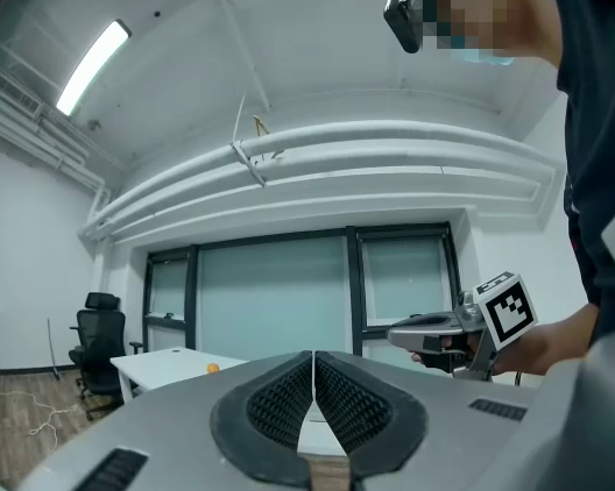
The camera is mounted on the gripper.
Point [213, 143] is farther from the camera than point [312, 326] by 0.3 m.
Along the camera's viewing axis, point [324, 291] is 1.5 m out.
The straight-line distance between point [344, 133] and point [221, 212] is 1.3 m.
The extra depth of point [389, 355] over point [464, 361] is 1.1 m.
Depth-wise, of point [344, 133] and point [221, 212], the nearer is point [344, 133].
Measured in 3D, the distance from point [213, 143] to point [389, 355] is 2.8 m.
